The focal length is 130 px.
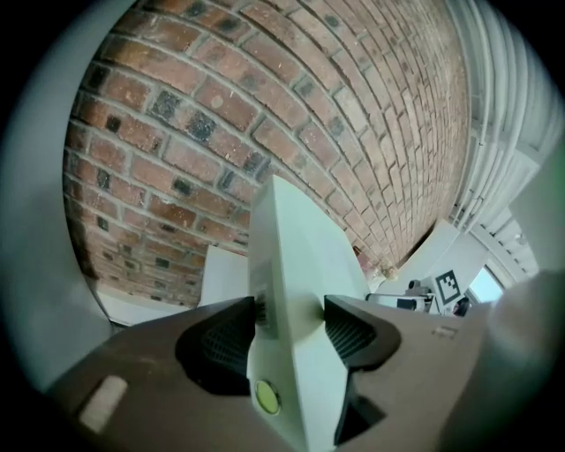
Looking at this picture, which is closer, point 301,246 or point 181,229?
point 301,246

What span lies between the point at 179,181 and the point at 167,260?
23.0 cm

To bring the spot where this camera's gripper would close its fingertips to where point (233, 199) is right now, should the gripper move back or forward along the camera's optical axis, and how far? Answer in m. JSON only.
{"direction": "forward", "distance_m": 0.158}

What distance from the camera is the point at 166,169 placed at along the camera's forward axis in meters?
0.182

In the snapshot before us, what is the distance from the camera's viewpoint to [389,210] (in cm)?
50.8

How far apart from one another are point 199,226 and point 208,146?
17.2 centimetres

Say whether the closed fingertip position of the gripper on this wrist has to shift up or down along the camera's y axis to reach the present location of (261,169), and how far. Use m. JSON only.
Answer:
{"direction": "up", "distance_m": 0.173}

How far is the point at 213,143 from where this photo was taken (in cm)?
19.2

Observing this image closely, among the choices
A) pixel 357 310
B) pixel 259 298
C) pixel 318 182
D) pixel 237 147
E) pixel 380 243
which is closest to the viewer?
pixel 357 310

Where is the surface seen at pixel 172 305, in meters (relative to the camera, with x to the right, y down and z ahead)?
(-0.456, 0.311, 0.396)

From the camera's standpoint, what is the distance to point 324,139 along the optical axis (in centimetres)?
25.0

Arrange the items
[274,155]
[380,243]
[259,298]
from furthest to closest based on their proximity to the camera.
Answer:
[380,243], [274,155], [259,298]

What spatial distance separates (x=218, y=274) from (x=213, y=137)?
28.5 cm

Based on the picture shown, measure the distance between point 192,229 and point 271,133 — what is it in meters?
0.263

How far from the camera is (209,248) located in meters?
0.308

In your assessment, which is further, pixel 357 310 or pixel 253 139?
pixel 253 139

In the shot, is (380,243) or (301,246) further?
(380,243)

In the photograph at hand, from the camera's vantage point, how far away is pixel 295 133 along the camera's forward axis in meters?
0.227

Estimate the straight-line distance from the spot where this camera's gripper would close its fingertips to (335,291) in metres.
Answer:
0.037

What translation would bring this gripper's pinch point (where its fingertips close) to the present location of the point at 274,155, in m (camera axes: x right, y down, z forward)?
(-0.031, -0.198, 0.133)

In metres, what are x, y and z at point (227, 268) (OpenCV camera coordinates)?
(-0.145, 0.100, 0.309)

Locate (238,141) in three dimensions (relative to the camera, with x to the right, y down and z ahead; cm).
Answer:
(-8.3, -15.6, 20.5)

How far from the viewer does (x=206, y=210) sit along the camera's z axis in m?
0.259

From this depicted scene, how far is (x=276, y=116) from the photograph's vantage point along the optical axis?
0.198 metres

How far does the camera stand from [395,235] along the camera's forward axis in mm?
704

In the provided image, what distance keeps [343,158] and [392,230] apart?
2.029 ft

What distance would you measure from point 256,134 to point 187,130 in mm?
120
